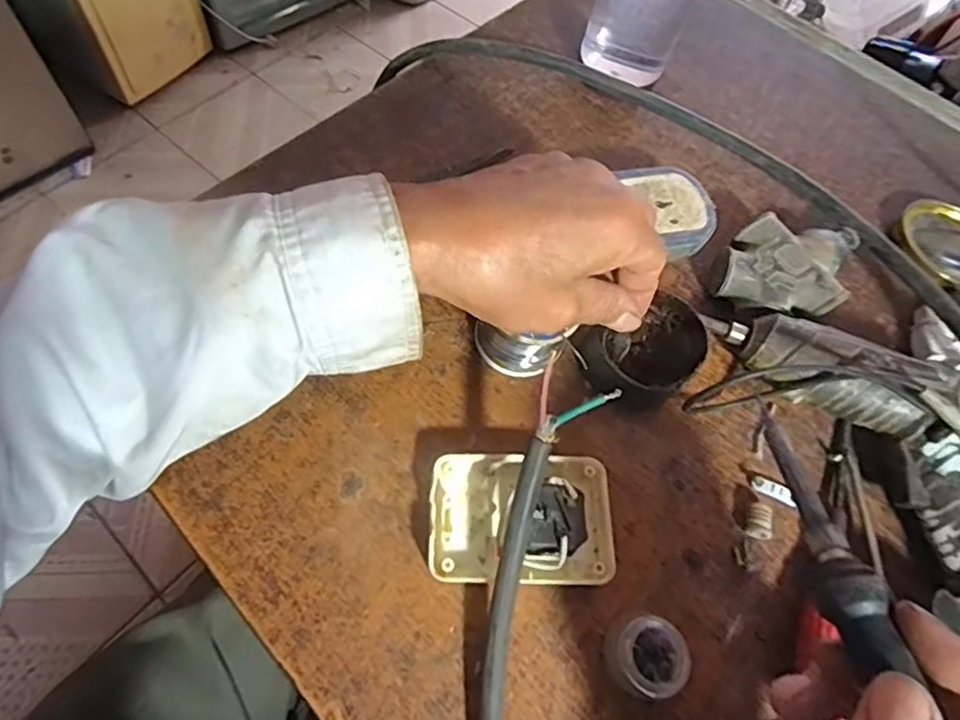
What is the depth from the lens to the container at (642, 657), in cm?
28.0
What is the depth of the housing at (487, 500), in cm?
30.5
